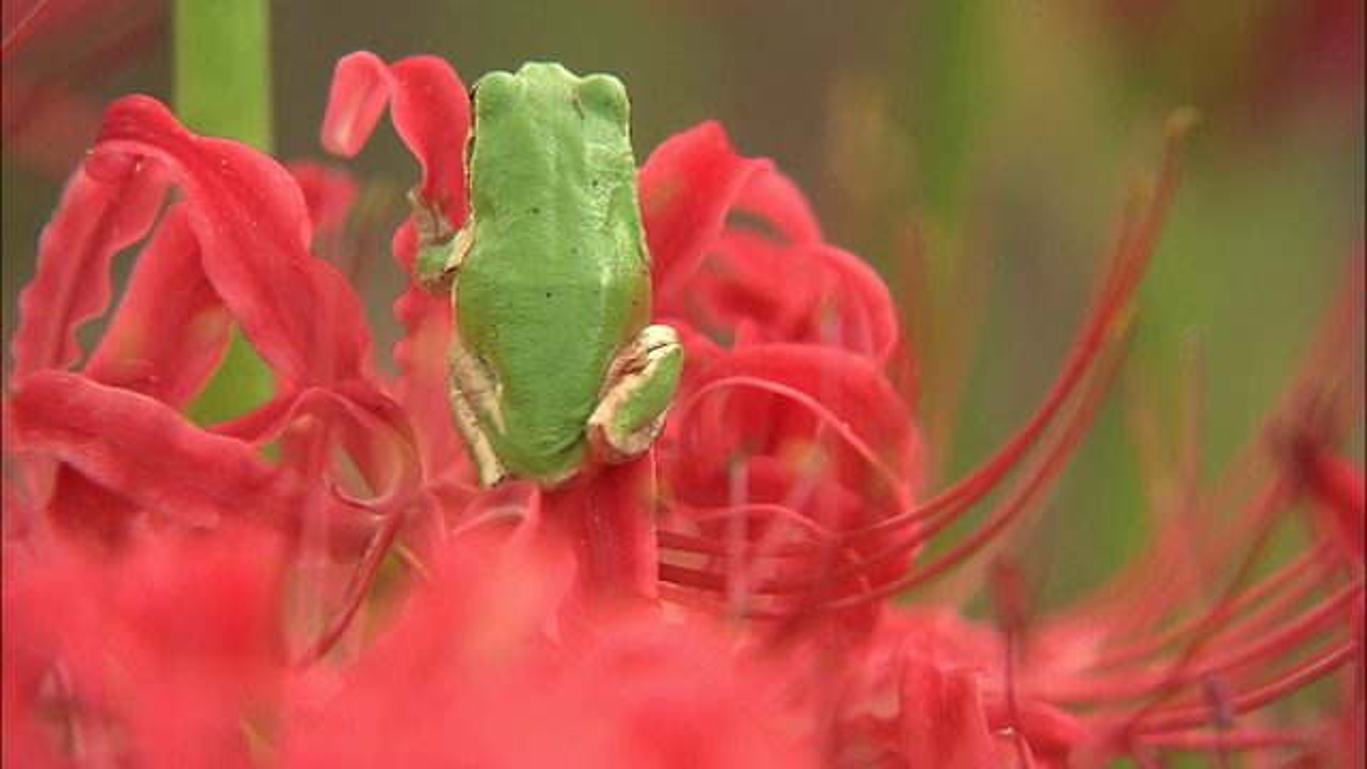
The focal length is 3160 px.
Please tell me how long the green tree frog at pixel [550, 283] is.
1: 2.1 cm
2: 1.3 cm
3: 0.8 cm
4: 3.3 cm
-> 4
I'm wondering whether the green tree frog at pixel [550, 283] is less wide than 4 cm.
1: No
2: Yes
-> 2
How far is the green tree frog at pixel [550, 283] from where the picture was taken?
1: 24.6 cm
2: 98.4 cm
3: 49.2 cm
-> 1
